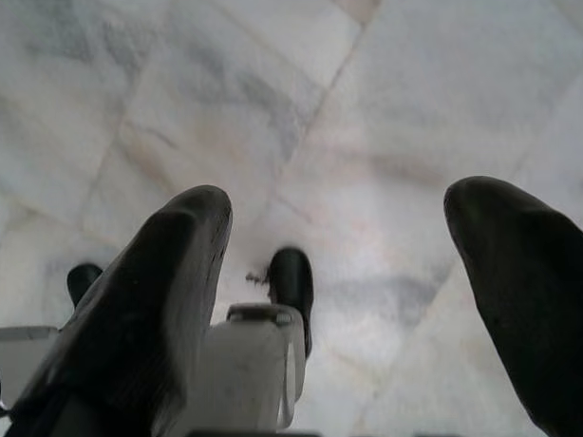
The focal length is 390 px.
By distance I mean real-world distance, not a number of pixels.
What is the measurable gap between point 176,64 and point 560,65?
61.0cm

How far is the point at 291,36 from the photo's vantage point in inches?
23.81

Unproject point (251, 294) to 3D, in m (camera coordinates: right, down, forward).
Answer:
(-0.068, 0.128, 0.656)

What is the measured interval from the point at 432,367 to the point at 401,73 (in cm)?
48.5

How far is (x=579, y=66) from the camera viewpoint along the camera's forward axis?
593 millimetres

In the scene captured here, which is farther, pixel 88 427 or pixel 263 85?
pixel 263 85

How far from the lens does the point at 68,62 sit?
0.62 m

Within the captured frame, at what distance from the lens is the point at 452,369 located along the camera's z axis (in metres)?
0.64

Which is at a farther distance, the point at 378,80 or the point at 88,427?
the point at 378,80

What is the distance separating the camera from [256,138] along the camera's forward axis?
0.62m

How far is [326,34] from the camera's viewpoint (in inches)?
23.70

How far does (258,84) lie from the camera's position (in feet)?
2.02

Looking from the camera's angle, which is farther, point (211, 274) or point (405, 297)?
point (405, 297)

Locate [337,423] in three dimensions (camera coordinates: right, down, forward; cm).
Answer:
(8.0, 35.4, 66.9)

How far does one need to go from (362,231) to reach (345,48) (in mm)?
293

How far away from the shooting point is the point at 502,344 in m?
0.08

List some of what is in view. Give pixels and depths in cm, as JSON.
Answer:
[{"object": "floor", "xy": [273, 112], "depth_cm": 61.9}]

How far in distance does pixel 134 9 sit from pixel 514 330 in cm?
70.9
